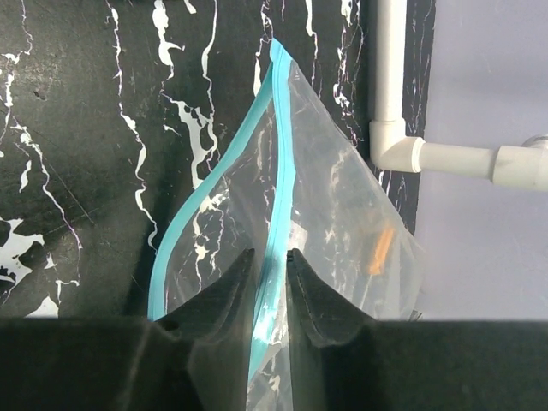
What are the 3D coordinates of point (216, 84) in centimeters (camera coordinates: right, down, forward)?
(-3.2, -6.7, 20.7)

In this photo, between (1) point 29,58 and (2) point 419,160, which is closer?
(1) point 29,58

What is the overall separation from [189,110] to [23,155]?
0.082 m

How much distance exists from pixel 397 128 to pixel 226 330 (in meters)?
0.318

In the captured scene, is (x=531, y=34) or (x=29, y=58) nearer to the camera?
(x=29, y=58)

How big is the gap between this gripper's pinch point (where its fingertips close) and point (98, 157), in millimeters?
87

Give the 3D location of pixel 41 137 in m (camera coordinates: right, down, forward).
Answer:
(-0.090, -0.026, 0.143)

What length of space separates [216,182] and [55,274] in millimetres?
92

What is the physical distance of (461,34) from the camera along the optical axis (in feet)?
1.648

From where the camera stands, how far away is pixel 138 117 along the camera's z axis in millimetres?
173

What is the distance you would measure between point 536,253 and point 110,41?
56.6 cm

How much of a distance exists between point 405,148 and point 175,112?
233 millimetres

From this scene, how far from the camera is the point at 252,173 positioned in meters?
0.240

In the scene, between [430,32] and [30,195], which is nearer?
[30,195]

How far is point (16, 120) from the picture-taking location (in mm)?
135

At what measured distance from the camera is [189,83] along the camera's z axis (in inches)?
7.58

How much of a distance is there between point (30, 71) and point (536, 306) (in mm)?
627

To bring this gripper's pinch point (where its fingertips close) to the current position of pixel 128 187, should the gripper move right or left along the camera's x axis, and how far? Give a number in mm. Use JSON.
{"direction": "left", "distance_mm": 67}

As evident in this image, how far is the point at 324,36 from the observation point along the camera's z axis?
28.2 centimetres

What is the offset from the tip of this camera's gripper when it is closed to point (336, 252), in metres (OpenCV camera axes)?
(0.061, 0.024, 0.203)

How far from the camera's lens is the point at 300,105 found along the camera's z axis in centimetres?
26.8

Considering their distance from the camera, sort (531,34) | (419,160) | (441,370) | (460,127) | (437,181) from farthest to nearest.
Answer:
(437,181) > (460,127) > (531,34) > (419,160) > (441,370)

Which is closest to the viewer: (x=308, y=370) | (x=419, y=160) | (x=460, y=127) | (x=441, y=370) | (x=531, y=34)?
(x=441, y=370)

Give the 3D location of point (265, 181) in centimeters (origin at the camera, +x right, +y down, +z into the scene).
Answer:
(-0.6, -1.6, 25.2)

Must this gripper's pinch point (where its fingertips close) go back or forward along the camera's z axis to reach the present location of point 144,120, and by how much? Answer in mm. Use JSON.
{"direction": "forward", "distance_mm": 27}

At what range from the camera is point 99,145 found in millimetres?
161

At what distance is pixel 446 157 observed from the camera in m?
0.329
